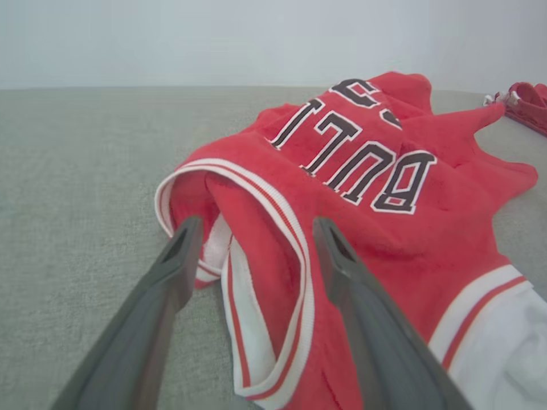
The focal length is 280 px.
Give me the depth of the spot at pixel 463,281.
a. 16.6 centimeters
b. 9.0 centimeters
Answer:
a. 16.6 centimeters
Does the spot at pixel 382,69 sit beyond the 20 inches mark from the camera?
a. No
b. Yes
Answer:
b. Yes
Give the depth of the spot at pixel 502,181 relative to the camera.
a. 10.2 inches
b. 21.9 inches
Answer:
a. 10.2 inches
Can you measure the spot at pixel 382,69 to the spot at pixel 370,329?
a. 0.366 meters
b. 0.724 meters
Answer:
b. 0.724 meters
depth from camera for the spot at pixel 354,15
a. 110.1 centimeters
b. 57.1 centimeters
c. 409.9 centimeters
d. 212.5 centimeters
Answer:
b. 57.1 centimeters
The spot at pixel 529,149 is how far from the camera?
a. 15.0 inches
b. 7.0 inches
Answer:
a. 15.0 inches
